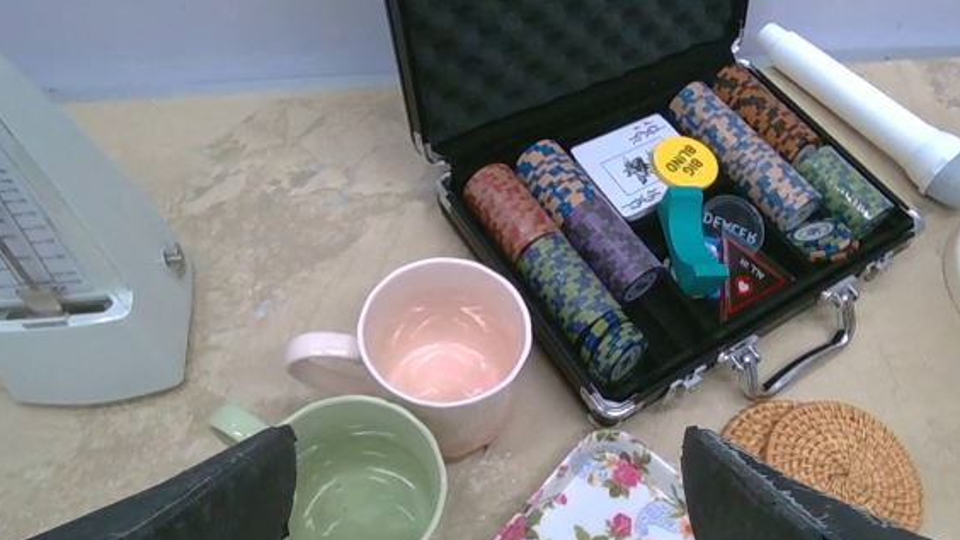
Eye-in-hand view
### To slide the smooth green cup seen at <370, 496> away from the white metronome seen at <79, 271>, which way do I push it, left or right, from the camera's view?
right

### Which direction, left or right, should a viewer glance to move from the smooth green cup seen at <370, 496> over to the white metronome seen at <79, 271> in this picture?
left

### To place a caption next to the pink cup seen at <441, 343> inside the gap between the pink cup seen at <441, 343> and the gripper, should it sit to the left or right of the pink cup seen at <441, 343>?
right

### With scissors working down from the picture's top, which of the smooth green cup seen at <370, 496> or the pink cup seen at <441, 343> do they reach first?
the pink cup

